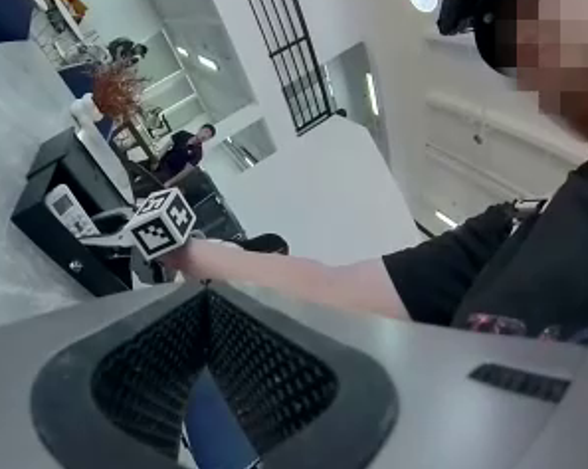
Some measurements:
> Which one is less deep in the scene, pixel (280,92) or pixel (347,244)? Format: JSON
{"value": "pixel (347,244)"}
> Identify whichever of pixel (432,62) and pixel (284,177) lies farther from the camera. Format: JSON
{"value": "pixel (432,62)"}
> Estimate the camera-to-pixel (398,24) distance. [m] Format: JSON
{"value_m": 4.57}
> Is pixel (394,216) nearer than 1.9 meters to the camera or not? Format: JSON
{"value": false}
